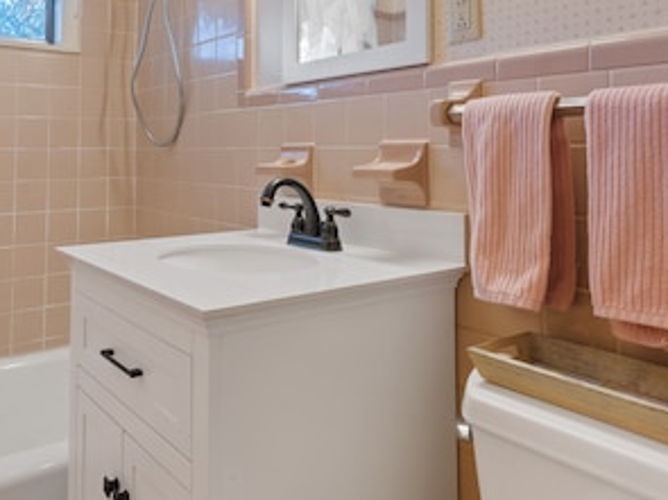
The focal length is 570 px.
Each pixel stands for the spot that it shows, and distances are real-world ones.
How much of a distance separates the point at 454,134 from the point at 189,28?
112 cm

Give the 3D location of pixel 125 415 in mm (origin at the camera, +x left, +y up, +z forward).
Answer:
(356, -272, 952)

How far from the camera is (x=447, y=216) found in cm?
111

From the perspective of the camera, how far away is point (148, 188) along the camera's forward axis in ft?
6.90

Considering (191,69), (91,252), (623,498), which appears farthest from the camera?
(191,69)

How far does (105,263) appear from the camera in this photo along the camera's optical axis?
0.99 metres

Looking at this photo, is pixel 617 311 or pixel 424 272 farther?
pixel 424 272

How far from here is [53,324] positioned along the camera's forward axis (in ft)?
6.77

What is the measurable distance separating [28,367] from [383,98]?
1.60 metres

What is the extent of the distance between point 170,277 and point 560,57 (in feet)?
2.38

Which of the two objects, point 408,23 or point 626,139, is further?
point 408,23

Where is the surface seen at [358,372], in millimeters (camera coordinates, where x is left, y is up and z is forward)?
(-28, -184, 941)

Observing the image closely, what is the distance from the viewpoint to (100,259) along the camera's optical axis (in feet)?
3.37

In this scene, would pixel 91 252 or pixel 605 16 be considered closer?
pixel 605 16

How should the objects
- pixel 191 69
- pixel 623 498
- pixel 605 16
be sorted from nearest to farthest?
pixel 623 498 → pixel 605 16 → pixel 191 69

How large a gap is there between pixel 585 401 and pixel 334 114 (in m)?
0.82

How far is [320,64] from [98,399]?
2.92ft

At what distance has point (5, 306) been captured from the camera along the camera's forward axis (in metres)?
1.94

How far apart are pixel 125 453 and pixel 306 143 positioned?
0.81m

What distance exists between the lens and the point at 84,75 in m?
2.01

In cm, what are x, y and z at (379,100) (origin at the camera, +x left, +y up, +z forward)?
(-9, 33, 124)

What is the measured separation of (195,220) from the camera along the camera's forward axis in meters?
1.85

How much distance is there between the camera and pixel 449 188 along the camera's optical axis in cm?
113
